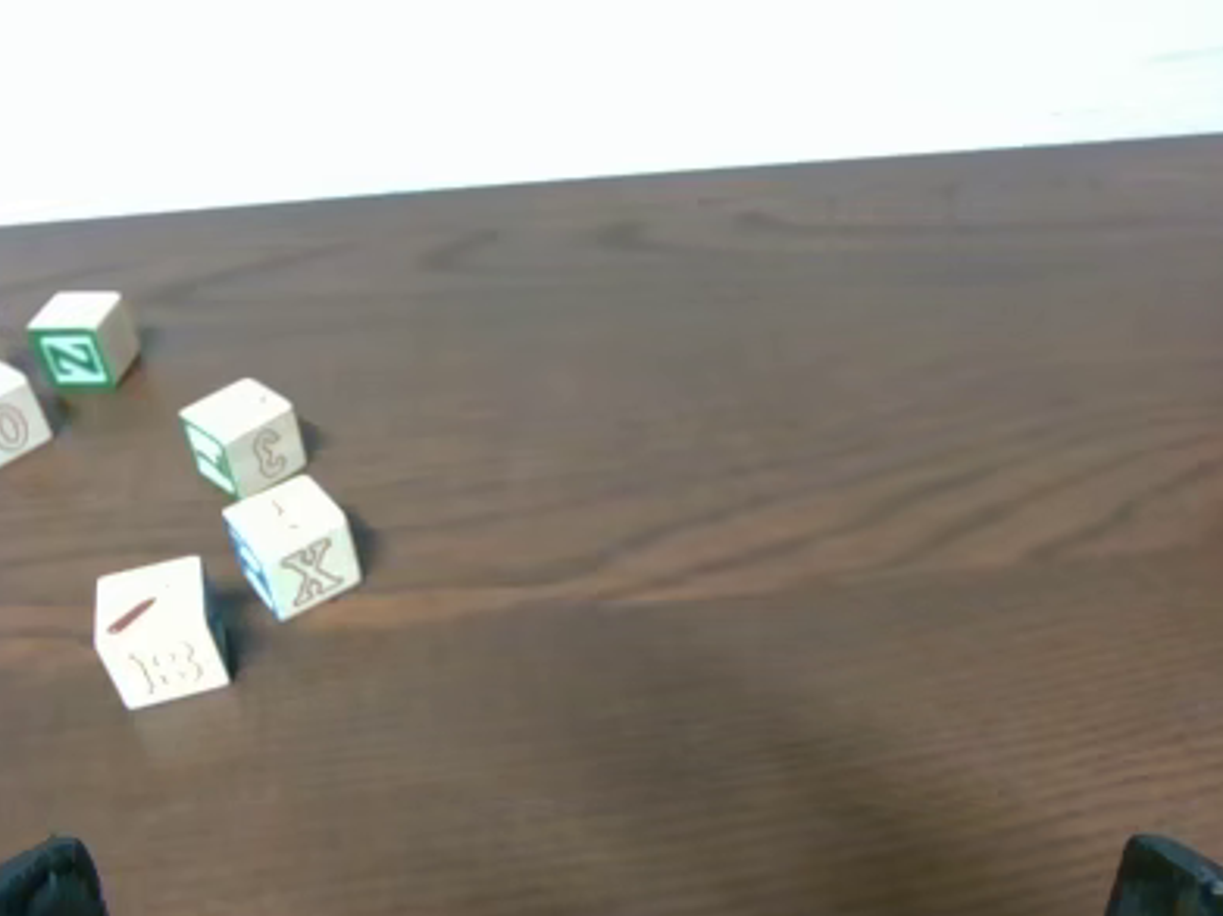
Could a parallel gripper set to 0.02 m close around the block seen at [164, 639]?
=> no
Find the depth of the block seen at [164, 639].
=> Depth: 11.4 in.
